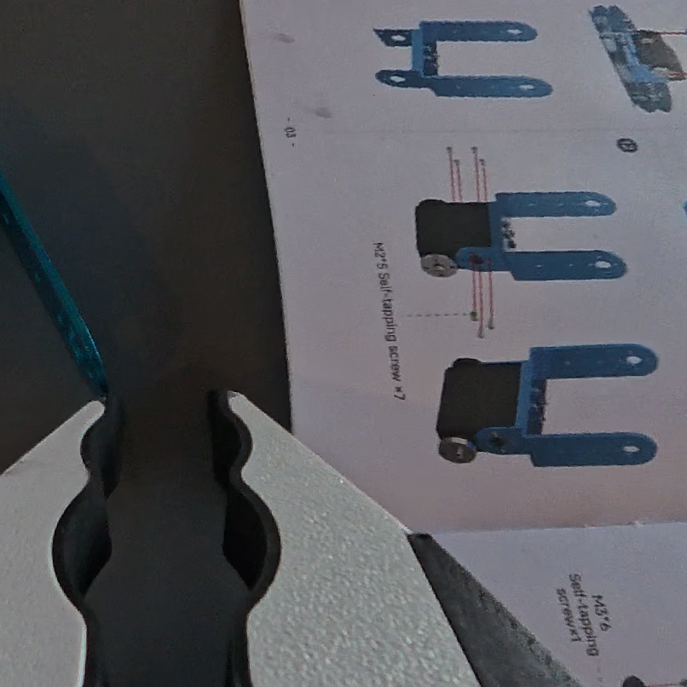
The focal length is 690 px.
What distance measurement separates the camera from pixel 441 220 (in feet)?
0.599

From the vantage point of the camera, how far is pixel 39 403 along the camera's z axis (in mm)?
143

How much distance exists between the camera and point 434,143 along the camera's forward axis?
7.75 inches

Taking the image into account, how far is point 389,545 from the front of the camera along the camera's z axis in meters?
0.095

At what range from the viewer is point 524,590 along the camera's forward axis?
0.505 ft

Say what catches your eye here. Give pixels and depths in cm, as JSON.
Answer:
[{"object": "instruction sheet", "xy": [599, 176], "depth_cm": 20.3}]

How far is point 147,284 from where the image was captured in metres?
0.164

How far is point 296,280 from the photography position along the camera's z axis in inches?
6.44

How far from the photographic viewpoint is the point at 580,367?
173 mm
